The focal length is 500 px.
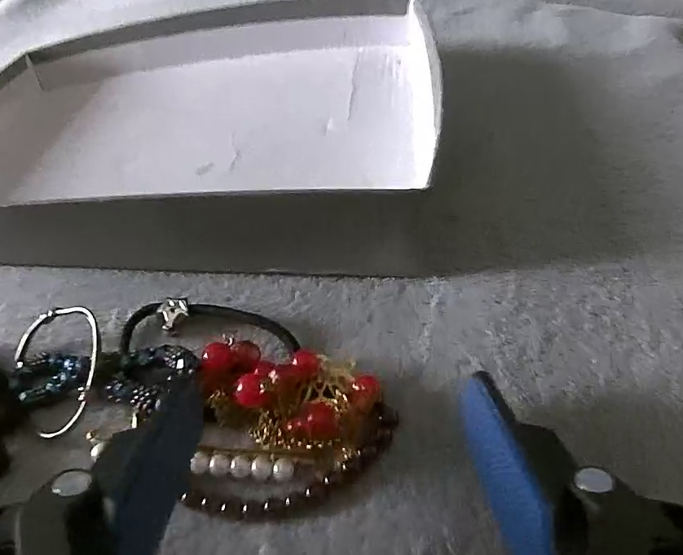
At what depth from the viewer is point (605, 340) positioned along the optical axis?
5.47 inches

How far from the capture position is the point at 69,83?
31.5 centimetres

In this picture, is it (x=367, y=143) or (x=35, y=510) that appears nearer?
(x=35, y=510)

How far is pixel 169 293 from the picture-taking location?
17.1 cm

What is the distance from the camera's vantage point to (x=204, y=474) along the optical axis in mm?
123

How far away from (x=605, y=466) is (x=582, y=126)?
0.557ft

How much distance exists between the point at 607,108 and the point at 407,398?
0.647ft

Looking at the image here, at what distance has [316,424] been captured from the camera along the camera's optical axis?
0.121 m

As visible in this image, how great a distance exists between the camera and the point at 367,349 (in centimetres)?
14.9

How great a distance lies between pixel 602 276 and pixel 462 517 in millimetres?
95

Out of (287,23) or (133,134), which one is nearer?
(133,134)

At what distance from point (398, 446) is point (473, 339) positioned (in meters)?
0.040

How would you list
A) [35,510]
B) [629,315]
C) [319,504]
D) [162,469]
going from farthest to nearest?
[629,315] → [319,504] → [162,469] → [35,510]

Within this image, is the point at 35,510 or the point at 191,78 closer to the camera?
the point at 35,510

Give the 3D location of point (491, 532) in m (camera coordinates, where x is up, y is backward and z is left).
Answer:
(-0.061, -0.106, -0.036)

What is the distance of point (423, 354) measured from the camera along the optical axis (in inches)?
5.70

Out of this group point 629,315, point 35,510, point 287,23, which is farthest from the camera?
point 287,23

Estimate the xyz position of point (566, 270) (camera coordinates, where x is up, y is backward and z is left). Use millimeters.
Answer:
(2, -159, -77)

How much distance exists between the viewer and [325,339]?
0.153 metres

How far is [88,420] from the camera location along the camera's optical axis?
0.137m

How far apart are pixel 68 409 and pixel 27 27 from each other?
598 mm

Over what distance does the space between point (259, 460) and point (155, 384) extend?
1.63 inches

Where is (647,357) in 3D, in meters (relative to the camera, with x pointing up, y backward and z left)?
(-0.025, -0.132, -0.094)
